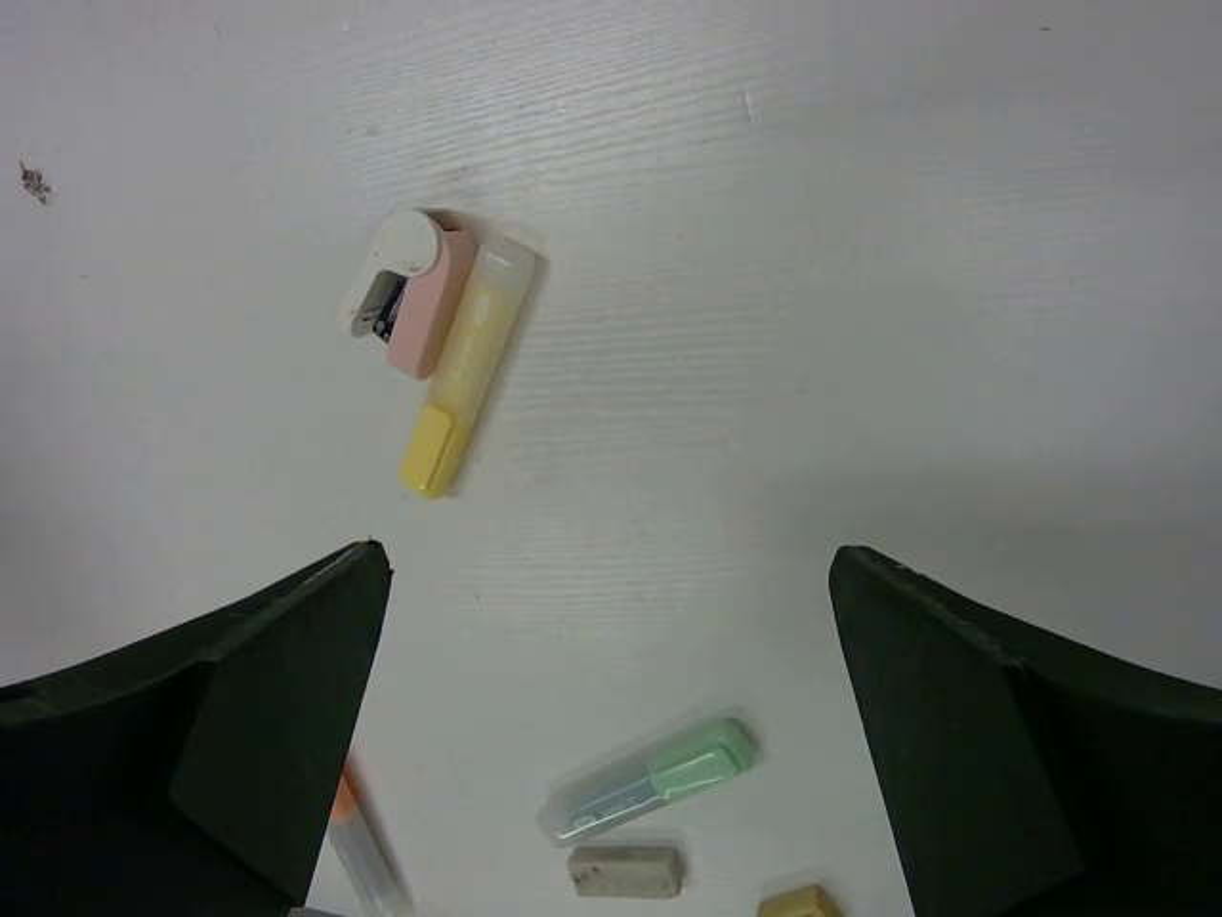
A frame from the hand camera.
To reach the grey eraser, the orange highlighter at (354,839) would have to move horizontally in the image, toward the right.
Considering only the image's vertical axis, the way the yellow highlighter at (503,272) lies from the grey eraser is up.
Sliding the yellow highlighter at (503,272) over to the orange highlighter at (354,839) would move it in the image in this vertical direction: down.
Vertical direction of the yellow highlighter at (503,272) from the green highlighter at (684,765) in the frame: up
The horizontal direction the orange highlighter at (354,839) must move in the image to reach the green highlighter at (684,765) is right.
